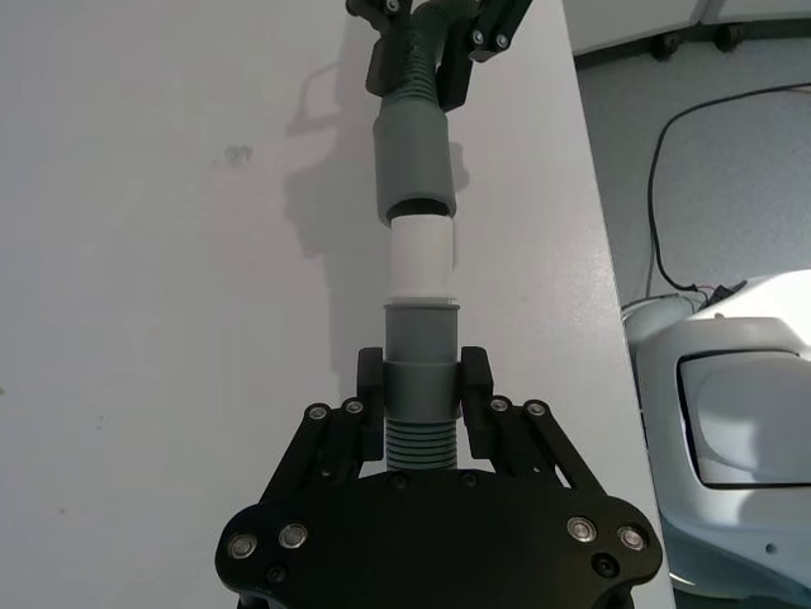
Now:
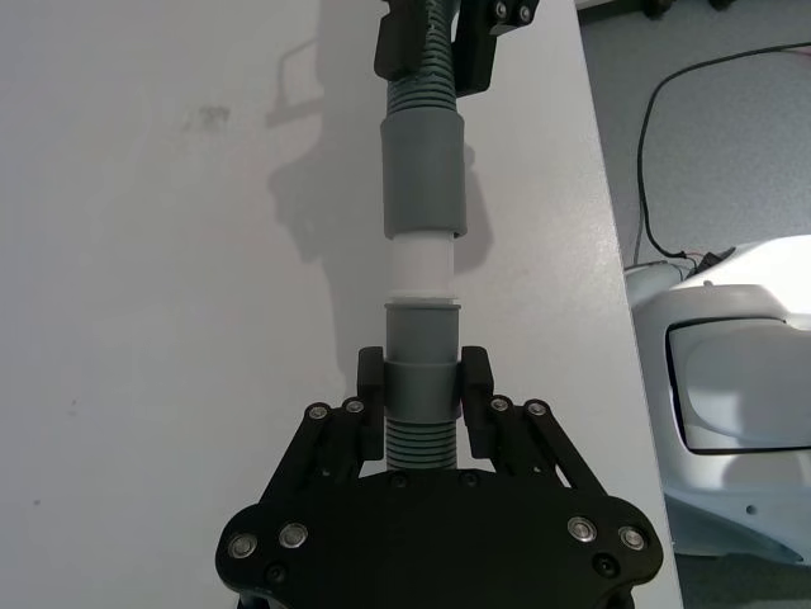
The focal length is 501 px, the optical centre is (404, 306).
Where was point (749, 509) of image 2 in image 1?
[769, 548]
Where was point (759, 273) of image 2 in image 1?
[772, 306]
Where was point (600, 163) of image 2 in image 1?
[596, 195]
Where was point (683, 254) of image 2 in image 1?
[694, 287]
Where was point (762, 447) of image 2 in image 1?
[778, 482]
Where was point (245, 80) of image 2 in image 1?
[266, 120]
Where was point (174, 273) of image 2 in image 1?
[195, 297]
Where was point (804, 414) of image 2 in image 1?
out of view
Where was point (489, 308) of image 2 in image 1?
[491, 332]
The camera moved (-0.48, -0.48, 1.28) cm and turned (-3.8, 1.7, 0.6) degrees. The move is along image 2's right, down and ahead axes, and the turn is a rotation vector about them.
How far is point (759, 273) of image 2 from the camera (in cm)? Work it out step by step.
In image 1: (772, 306)
Lens distortion: small
Without the rotation = (772, 306) rotated by (3.8, -1.7, -0.6) degrees = (750, 269)
Disparity in x = 750 − 759 = -9 px, too small to triangulate
Depth by eye ≈ 67.0 cm
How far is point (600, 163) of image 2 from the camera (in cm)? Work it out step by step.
In image 1: (596, 195)
Lens distortion: small
Without the rotation = (596, 195) rotated by (3.8, -1.7, -0.6) degrees = (581, 159)
Disparity in x = 581 − 600 = -19 px
Pixels from centre = 581 − 404 = 177 px
Depth = (focal length × move right − pixels from centre × move ahead) / disparity = (501 × (-0.48) − 177 × 1.28) / (-19) = (-240.48 − 226.56) / (-19) = -467.04 / (-19) = 24.6 cm
